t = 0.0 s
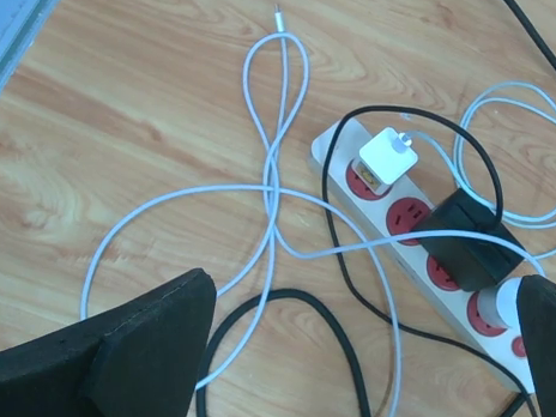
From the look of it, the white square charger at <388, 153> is 351 millimeters from the camera.
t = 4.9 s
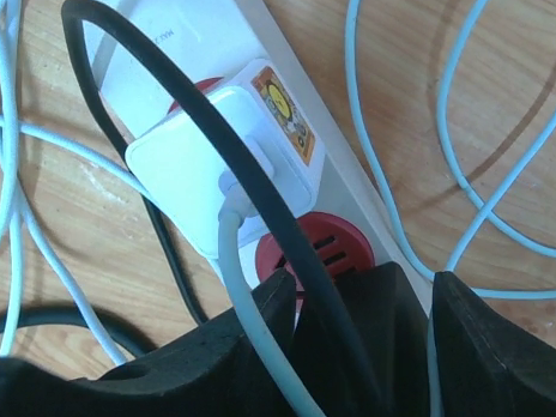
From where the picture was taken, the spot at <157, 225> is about 193 millimeters away.
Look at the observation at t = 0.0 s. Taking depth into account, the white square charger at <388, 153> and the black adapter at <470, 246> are 86 millimeters apart.
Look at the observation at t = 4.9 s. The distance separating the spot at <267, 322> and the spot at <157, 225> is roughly 94 millimeters.
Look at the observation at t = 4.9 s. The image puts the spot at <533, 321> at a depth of 195 millimeters.
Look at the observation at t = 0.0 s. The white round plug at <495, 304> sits 330 millimeters from the camera.
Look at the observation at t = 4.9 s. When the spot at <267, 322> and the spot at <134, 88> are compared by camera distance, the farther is the spot at <134, 88>.
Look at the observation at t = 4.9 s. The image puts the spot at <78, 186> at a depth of 194 millimeters.
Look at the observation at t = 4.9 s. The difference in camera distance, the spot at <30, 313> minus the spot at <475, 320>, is 115 millimeters.
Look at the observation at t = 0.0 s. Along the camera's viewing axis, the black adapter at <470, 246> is 307 millimeters out.
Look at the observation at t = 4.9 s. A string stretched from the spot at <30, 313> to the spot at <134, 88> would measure 110 millimeters.
